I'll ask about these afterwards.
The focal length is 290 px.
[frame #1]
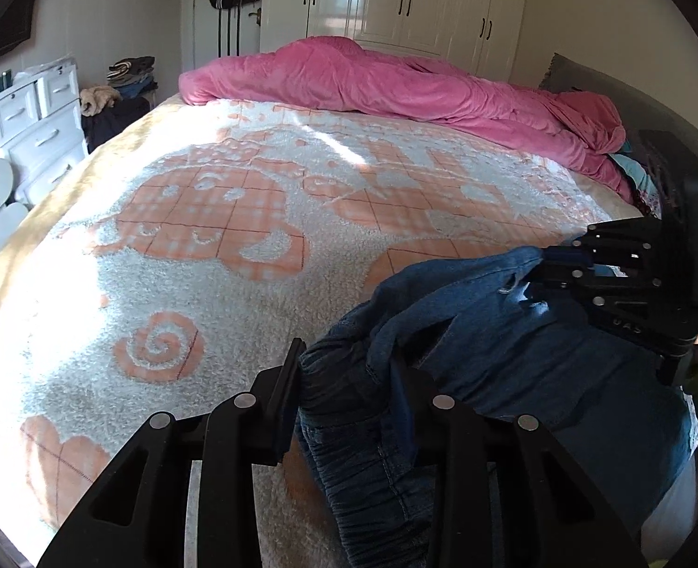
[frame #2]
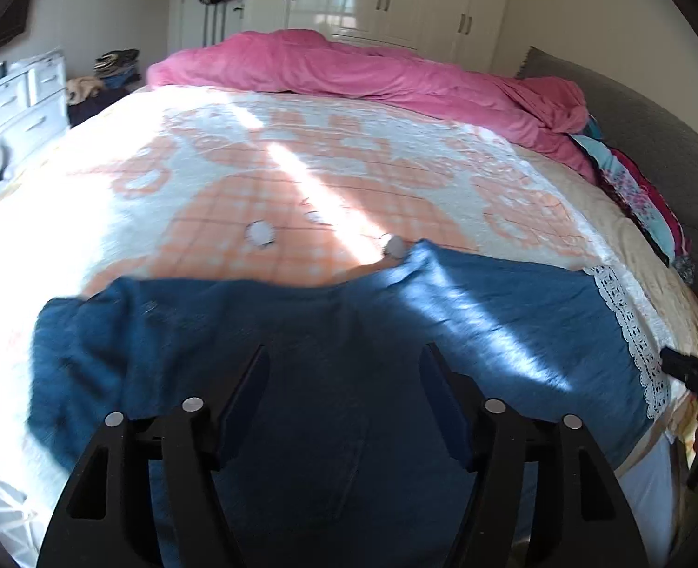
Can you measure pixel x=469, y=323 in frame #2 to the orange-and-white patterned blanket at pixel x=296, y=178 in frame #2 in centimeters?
23.0 cm.

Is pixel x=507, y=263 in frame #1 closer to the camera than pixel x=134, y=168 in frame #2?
Yes.

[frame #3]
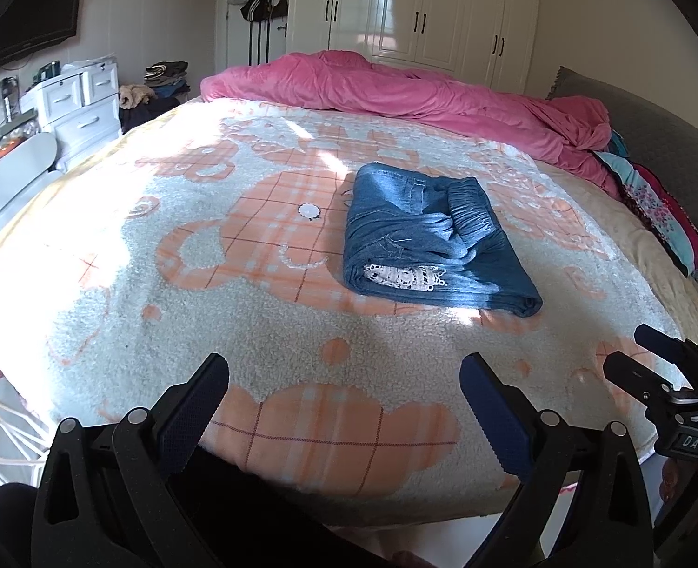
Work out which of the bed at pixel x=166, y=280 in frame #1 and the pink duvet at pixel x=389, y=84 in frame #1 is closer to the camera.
The bed.

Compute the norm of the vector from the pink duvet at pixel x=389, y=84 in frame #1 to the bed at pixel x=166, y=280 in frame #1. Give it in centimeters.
67.8 cm.

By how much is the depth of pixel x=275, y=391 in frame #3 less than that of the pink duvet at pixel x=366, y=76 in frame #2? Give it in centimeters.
45.9 cm.

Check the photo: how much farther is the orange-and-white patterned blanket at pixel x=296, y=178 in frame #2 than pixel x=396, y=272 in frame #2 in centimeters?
9.2 cm.

